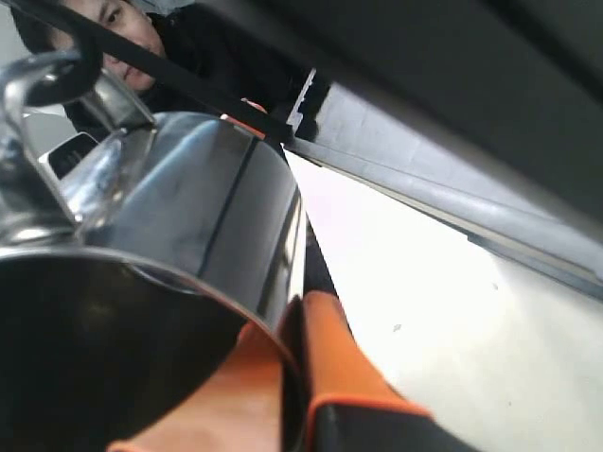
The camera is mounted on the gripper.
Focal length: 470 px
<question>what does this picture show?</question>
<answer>a close-up of a shiny metal cup with orange gripper fingers at its rim, and a person in dark clothes in the background.</answer>
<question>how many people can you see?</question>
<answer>just one</answer>
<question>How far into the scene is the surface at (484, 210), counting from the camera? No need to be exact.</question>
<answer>about 129 mm</answer>
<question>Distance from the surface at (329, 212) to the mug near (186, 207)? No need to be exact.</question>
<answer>about 485 mm</answer>
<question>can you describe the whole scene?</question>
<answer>a shiny metal cup fills the left side, with its dark opening facing the camera and orange gripper fingers at the rim. a pale flat surface and dark bars take up the right side. someone in dark clothing is partly visible at the top left.</answer>
